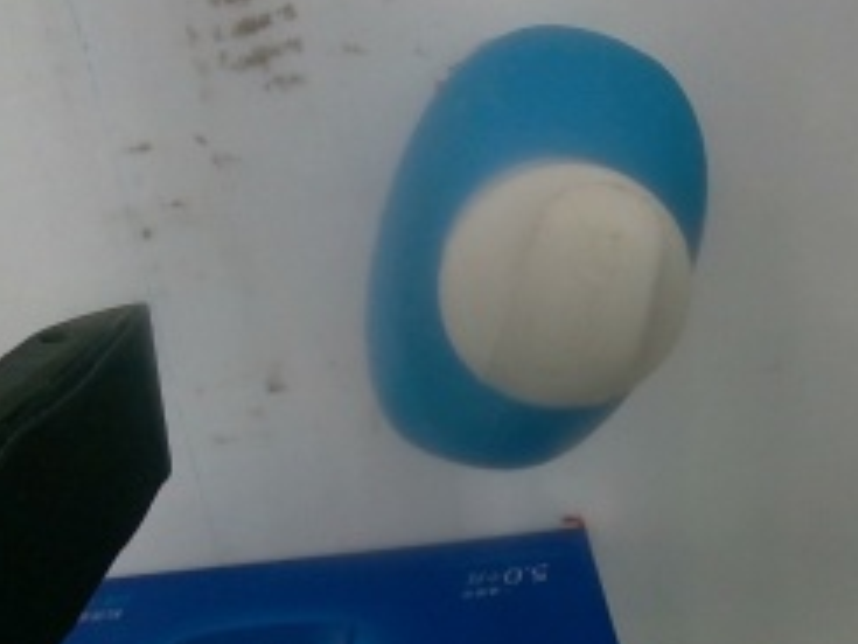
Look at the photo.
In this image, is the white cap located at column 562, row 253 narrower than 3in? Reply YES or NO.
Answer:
YES
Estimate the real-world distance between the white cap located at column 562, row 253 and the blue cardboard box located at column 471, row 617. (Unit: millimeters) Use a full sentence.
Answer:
From the white cap located at column 562, row 253 to the blue cardboard box located at column 471, row 617 it is 220mm.
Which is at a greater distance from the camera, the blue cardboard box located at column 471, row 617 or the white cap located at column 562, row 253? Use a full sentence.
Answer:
Comparing the white cap located at column 562, row 253 and the blue cardboard box located at column 471, row 617, the more distant object is the blue cardboard box.
